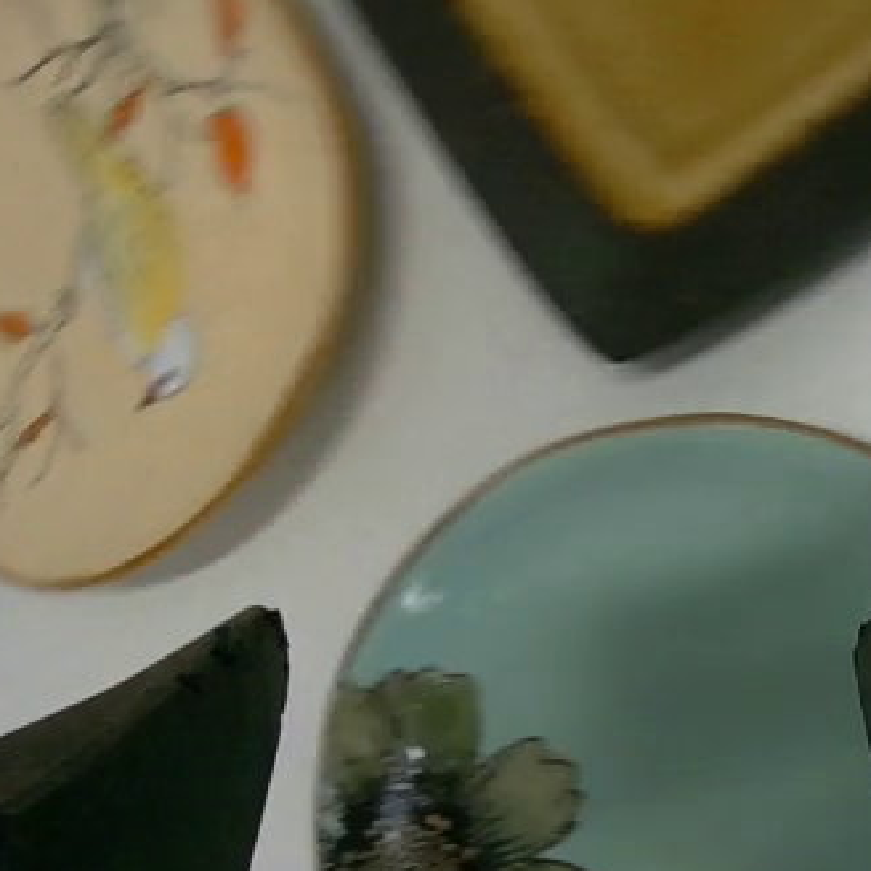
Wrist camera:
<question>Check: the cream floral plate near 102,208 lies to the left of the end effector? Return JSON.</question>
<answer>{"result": true}</answer>
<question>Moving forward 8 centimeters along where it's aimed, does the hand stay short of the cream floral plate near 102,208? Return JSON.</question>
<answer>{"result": true}</answer>
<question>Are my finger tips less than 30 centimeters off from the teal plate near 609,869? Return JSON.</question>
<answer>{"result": true}</answer>
